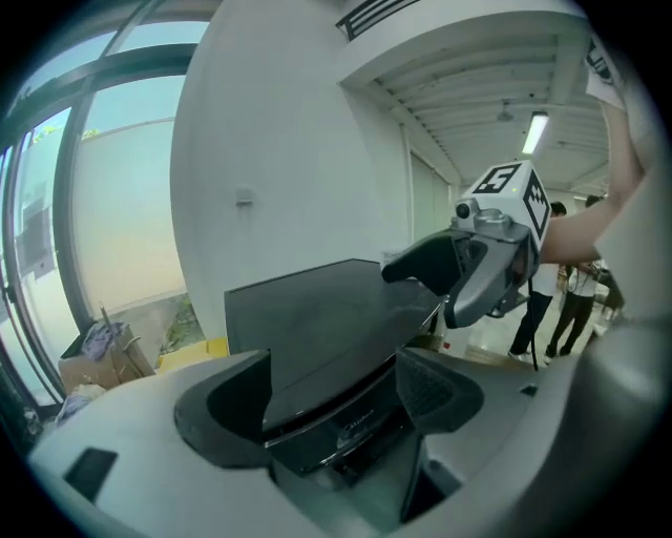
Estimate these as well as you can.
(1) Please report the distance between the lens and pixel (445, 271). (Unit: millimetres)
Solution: 171 millimetres
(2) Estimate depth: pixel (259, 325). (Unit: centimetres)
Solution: 28.4 centimetres
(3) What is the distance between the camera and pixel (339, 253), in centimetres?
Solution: 122.3 centimetres
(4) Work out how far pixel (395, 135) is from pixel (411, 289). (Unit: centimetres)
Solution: 202.7 centimetres
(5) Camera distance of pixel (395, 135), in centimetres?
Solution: 143.1 centimetres
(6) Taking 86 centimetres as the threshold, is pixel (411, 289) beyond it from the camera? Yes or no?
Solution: no
